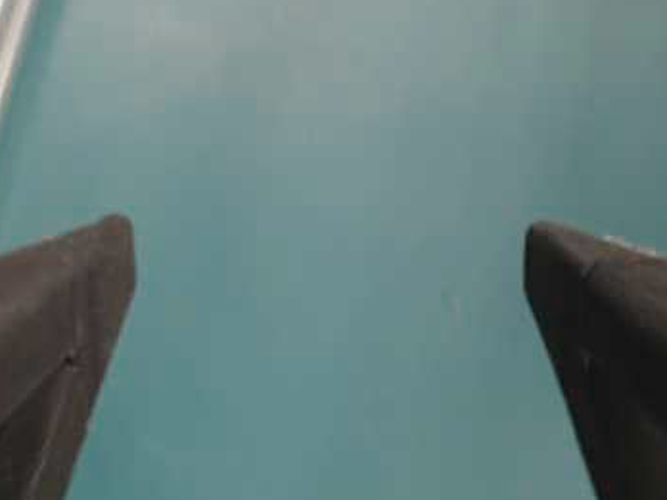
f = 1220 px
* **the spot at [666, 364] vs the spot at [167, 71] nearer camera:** the spot at [666, 364]
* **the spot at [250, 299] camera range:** 28.9 cm
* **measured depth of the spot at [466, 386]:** 28.5 cm
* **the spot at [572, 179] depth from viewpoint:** 30.6 cm
